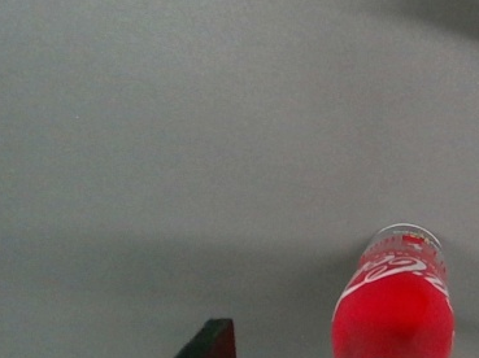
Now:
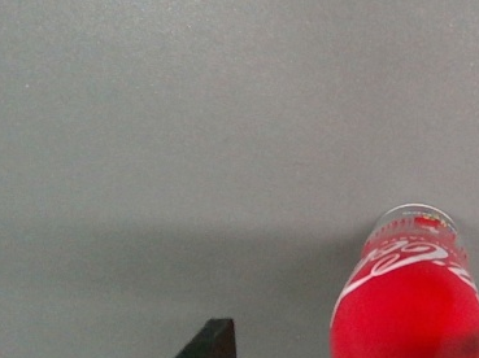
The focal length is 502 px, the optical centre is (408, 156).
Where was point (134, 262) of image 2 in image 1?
[161, 270]
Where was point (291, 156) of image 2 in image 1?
[299, 181]
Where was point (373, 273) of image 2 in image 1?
[366, 280]
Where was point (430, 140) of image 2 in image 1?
[418, 170]
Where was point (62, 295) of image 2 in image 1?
[98, 297]
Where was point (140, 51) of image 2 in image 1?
[173, 89]
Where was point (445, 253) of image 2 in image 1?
[424, 266]
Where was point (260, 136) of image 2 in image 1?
[273, 164]
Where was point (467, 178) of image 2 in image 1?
[449, 202]
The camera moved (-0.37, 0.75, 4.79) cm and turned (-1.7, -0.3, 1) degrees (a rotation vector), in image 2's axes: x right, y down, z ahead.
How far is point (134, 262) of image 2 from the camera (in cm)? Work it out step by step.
Same point in image 1: (161, 270)
Lens distortion: small
Without the rotation = (161, 270) rotated by (1.7, 0.3, -1) degrees = (168, 258)
Shift in x = 168 - 134 = 34 px
Pixels from centre = 168 - 408 = -240 px
Depth = (focal length × move right - pixels from centre × move ahead) / shift = (502 × (-0.37) - (-240) × 4.79) / 34 = (-185.74 - (-1149.6)) / 34 = 963.86 / 34 = 28.3 cm
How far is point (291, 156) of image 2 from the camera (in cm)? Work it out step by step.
Same point in image 1: (299, 181)
Lens distortion: small
Without the rotation = (299, 181) rotated by (1.7, 0.3, -1) degrees = (302, 168)
Shift in y = 168 - 156 = 12 px
Pixels from centre = 168 - 156 = 12 px
Depth = (focal length × move down - pixels from centre × move ahead) / shift = (502 × 0.75 - 12 × 4.79) / 12 = (376.5 - 57.48) / 12 = 319.02 / 12 = 26.6 cm
